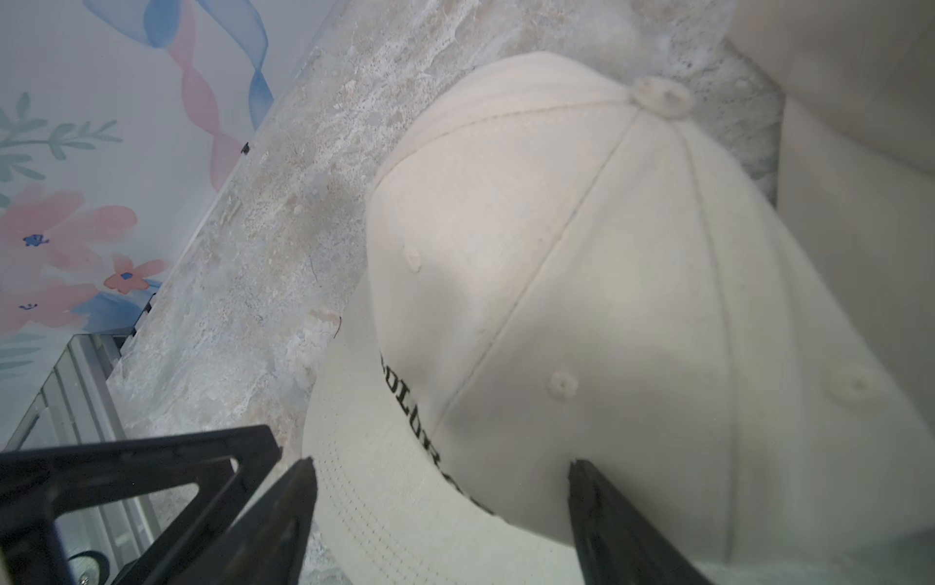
Q1. How big is the gap between the gripper tips and the fabric at x=608, y=315 (cm)? Reply in plain English.
A1. The straight-line distance between the gripper tips and the fabric at x=608, y=315 is 6.2 cm.

